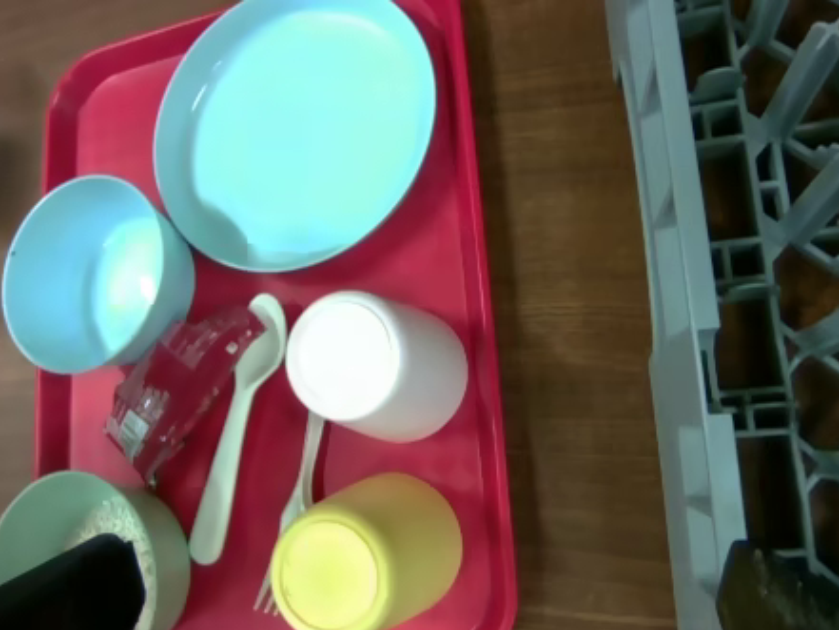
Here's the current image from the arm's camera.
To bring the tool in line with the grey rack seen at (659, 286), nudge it right.
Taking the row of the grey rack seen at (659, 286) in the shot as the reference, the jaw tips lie below it.
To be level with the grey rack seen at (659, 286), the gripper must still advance 19 centimeters.
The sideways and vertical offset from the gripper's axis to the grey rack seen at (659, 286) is 10 centimeters to the right and 2 centimeters down.
